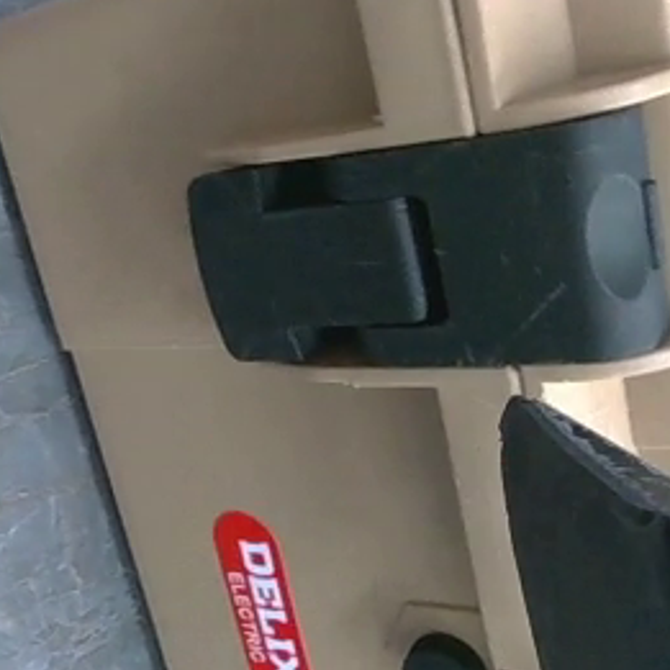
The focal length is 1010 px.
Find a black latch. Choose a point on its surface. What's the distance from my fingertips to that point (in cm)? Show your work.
Where the fingertips would meet: at (214, 436), depth ≈ 14.9 cm
Black latch: at (501, 247), depth ≈ 20.4 cm
Ahead = object depth - fingertip depth = 20.4 - 14.9 = 5.5 cm
Right of the fingertips ≈ 5.7 cm
Down from the fingertips ≈ -3.1 cm
Total distance = √(ahead² + right² + down²) = √(5.5² + 5.7² + (-3.1)²) = 8.5 cm
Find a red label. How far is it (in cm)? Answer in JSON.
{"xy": [250, 555], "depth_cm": 31.7}
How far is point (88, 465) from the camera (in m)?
0.355
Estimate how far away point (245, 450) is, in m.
0.302
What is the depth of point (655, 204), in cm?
20.3
